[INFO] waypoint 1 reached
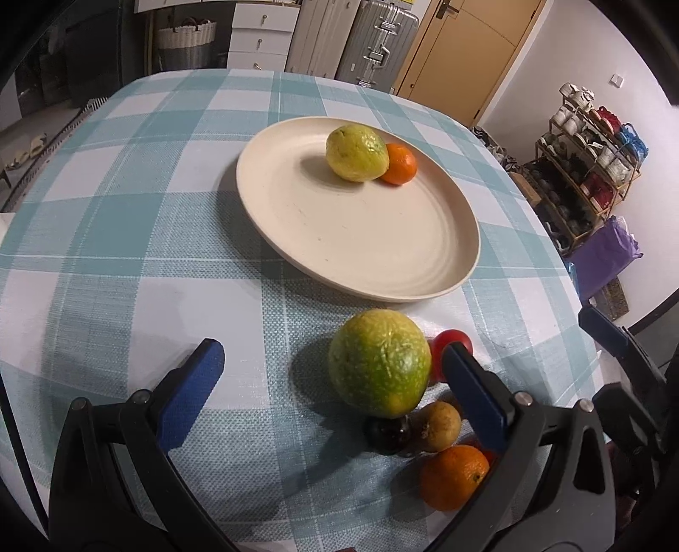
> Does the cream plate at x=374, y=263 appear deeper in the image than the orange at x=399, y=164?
No.
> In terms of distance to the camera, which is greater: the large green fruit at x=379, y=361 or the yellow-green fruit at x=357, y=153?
The yellow-green fruit.
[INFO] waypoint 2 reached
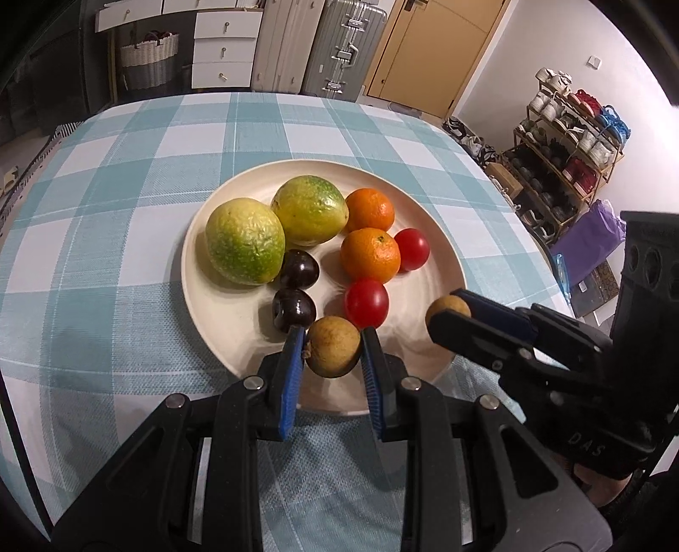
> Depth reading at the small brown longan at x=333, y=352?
10.8 centimetres.
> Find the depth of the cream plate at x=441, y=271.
20.0 centimetres.
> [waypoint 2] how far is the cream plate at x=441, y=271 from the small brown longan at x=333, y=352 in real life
13.2 centimetres.
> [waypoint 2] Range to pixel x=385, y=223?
19.3 centimetres.
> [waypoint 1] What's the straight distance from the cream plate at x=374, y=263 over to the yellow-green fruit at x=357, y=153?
8.2 centimetres.
